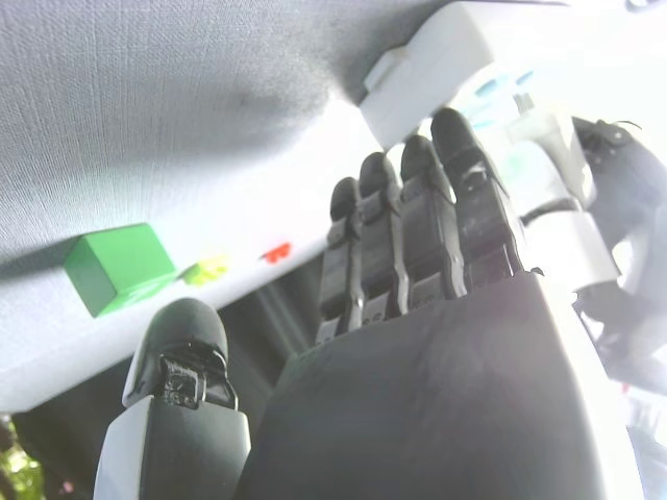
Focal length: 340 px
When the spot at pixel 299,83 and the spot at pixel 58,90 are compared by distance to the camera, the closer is the spot at pixel 58,90.
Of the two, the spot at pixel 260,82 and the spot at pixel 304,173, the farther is the spot at pixel 304,173.
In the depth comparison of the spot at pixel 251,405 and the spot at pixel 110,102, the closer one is the spot at pixel 110,102.
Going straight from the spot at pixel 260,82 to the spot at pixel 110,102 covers 48 mm.
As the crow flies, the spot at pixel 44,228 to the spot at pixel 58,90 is 70 mm.
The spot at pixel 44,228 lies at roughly 125 mm from the camera.
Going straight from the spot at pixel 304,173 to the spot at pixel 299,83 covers 100 mm.
